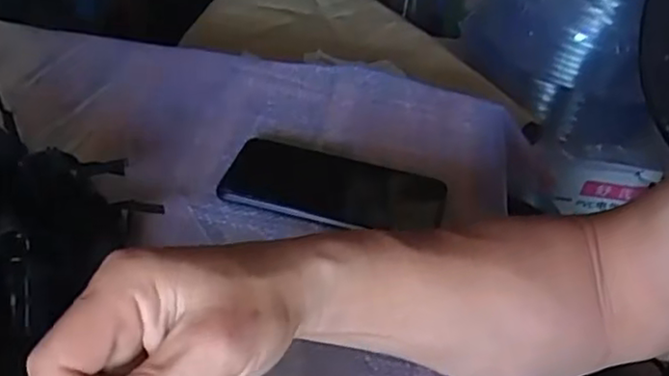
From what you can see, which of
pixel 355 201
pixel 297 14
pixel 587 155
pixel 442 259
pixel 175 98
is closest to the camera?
pixel 442 259

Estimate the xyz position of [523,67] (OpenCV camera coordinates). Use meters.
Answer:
(0.291, -0.184, 1.026)

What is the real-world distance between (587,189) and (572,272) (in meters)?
0.73

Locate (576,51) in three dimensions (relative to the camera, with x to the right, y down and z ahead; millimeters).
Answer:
(344, -193, 947)

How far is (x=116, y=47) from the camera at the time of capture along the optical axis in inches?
25.02

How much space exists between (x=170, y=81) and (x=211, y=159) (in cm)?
10.5

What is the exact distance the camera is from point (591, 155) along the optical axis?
101.9 centimetres

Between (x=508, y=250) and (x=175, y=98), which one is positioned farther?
(x=175, y=98)

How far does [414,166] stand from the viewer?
0.54 metres

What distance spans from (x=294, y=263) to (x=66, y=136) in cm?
31.6

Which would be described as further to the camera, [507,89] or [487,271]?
[507,89]

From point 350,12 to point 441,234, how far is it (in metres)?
0.93

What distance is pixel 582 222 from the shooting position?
1.266ft

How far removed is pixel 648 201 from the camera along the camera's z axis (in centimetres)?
36.2

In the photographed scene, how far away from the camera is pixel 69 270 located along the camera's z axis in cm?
37.8

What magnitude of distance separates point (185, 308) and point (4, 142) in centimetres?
23.4

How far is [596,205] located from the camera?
1055 millimetres

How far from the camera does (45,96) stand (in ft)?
1.86

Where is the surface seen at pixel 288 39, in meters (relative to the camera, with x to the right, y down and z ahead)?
(-0.075, -0.243, 1.090)

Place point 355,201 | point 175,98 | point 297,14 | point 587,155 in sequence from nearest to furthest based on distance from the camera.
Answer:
point 355,201 < point 175,98 < point 587,155 < point 297,14

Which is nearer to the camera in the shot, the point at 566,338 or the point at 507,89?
the point at 566,338

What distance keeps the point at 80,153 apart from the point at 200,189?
97 millimetres

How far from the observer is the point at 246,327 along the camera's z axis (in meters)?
0.25
